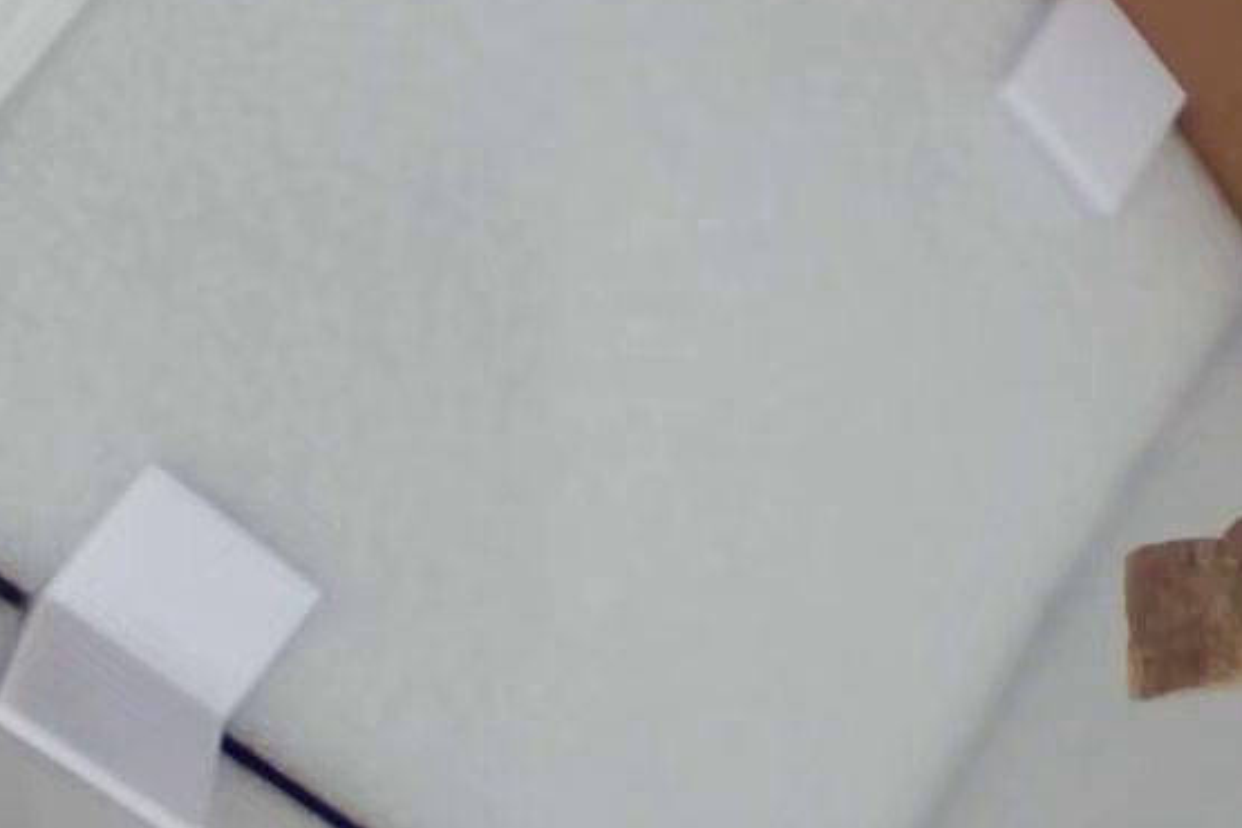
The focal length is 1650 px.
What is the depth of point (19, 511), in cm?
53.2
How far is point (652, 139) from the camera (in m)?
0.608
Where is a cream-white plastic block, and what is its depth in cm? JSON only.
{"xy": [173, 605], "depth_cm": 55.8}
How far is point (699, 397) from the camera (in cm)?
63.0
